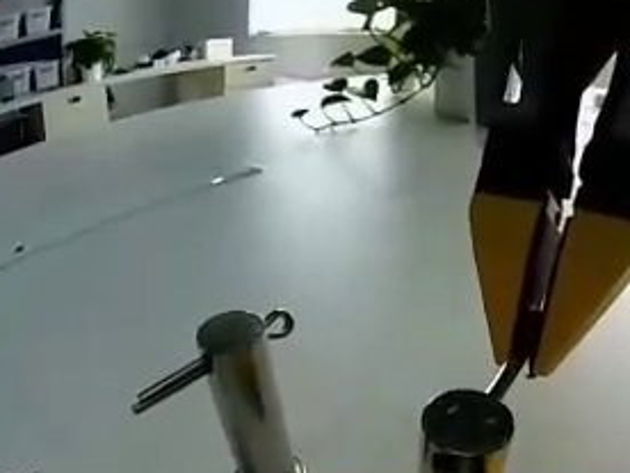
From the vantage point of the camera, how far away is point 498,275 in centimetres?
12.2

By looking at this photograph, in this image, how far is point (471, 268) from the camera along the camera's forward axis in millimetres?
285

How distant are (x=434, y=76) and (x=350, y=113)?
0.155 meters

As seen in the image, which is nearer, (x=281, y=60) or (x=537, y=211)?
(x=537, y=211)

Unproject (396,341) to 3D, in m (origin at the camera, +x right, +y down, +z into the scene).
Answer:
(0.038, 0.050, 0.223)

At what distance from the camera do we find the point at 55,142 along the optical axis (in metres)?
0.804

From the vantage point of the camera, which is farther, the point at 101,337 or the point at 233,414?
the point at 101,337

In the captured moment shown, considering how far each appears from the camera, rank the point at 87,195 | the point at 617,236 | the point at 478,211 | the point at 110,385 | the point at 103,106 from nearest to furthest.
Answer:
the point at 617,236 → the point at 478,211 → the point at 110,385 → the point at 87,195 → the point at 103,106

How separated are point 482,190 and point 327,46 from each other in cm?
357.0

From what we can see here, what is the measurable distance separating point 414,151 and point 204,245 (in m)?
0.304

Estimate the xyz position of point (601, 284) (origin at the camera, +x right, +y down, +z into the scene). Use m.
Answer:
(0.071, 0.011, 0.105)

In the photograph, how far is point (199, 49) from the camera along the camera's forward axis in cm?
370.5

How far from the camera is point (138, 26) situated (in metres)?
4.939

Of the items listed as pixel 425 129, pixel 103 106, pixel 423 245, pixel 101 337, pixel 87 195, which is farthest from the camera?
pixel 103 106

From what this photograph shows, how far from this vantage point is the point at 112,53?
304.5 centimetres

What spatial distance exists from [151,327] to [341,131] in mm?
470

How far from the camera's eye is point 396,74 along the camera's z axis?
0.668 m

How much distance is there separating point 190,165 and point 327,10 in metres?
3.300

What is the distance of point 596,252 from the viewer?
4.20 inches

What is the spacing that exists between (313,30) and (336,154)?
3339mm

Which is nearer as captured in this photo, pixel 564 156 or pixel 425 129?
pixel 564 156

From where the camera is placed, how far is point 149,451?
16.9cm

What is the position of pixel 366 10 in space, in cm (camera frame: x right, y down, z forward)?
(6.3, -35.9, 71.0)
